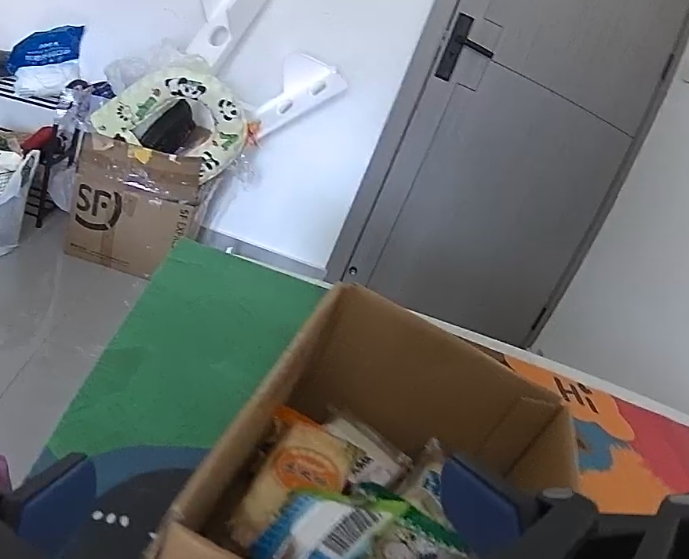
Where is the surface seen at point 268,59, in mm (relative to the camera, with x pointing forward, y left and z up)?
(1752, 224, 697)

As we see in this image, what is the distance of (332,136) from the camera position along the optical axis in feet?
6.128

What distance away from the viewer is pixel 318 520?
0.189 meters

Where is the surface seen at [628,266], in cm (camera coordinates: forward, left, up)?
(175.1, -93.1, 5.7)

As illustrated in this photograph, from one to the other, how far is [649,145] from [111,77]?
1.733 m

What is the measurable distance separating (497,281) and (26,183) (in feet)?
5.314

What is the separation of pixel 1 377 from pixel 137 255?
0.618 m

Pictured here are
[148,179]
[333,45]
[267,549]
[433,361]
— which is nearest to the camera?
[267,549]

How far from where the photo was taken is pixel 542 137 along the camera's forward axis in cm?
187.3

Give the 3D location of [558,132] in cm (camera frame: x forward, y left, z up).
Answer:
(186.2, -73.4, 50.2)

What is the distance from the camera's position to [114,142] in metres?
1.514

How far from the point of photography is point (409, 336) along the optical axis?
32.9cm

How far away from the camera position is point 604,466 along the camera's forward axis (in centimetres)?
47.2

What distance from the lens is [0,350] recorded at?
1.255 m

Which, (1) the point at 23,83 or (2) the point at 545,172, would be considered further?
(2) the point at 545,172

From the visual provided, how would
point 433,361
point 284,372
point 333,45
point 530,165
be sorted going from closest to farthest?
1. point 284,372
2. point 433,361
3. point 333,45
4. point 530,165

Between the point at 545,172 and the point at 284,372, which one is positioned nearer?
the point at 284,372

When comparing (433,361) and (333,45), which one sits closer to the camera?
(433,361)

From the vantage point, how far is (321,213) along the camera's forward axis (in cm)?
198.2

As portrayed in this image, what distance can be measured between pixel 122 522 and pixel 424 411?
0.597ft

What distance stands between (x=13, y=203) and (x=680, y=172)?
201.6 cm

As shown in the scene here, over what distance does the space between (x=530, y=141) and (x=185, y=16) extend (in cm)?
119.3

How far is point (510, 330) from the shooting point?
219.5cm
